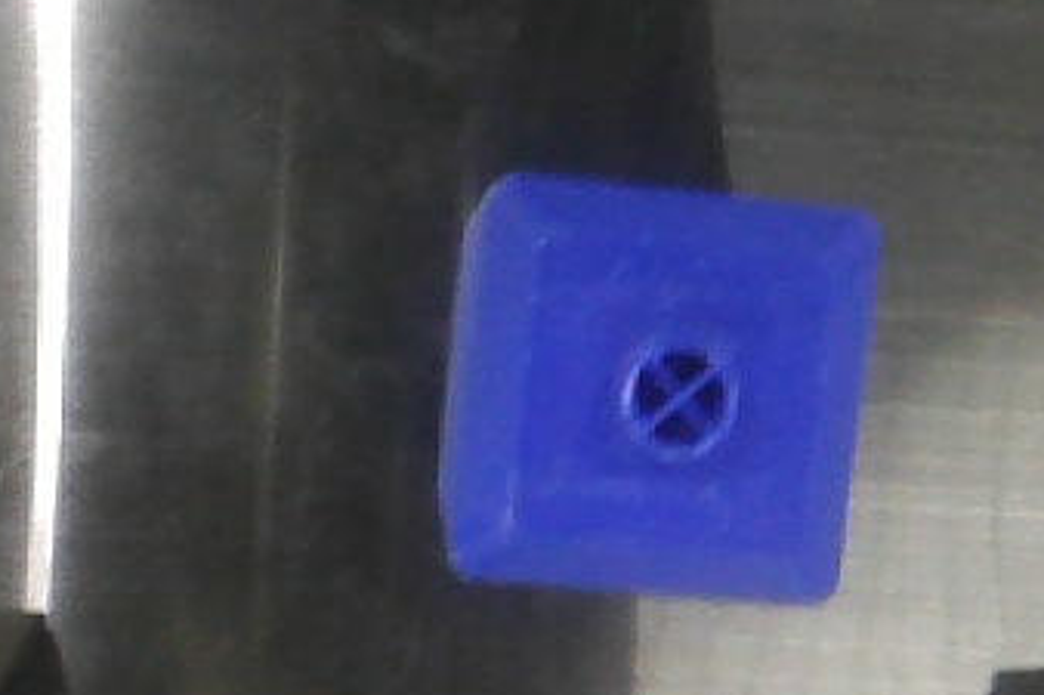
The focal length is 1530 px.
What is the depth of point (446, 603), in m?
0.230
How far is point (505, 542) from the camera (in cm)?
18.0
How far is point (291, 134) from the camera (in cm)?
22.8
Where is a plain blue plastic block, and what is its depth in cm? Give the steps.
Position in the image: (659, 362)
Edge pixels: (633, 587), (677, 191)
Size in the image = sqrt((677 - 633)^2 + (587 - 191)^2) = 398 px
Real size: about 4.6 cm
Depth = focal length * real size / size in the image = 1530 * 4.6 / 398 = 17.7 cm
